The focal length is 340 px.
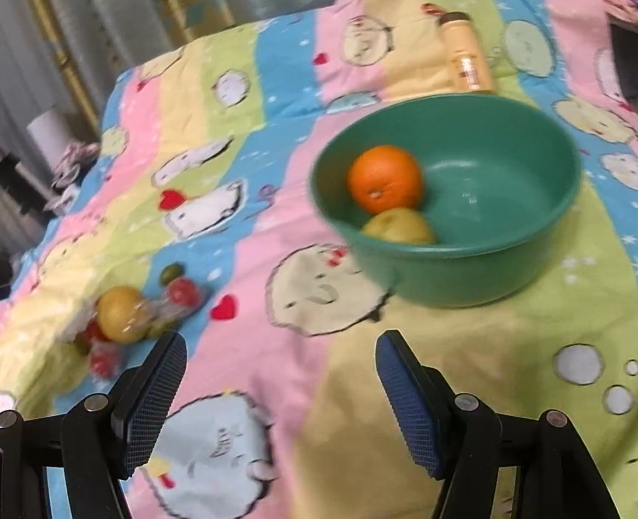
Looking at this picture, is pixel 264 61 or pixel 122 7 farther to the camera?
pixel 122 7

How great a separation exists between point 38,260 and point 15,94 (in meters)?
1.238

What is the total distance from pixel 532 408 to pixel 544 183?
0.607 feet

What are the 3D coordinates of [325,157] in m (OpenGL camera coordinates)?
(0.007, 0.083, -0.268)

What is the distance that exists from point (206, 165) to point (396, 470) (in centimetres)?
49.4

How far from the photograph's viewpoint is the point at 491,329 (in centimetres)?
19.9

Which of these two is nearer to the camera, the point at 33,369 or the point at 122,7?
the point at 33,369

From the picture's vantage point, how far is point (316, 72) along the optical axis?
539 mm

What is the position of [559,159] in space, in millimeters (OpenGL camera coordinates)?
(192, 74, -208)

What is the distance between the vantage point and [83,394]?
237 millimetres

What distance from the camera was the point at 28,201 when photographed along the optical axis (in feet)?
3.564

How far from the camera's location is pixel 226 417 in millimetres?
197

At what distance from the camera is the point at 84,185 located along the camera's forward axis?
24.35 inches

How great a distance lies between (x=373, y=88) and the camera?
1.762 feet

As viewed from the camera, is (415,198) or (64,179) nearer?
(415,198)

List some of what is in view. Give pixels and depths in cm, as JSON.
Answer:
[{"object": "yellow-green fruit", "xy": [397, 226], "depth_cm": 22.2}, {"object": "bowl", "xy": [449, 277], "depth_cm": 17.7}]

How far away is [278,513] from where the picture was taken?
13.9cm

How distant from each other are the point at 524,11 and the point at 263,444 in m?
0.715
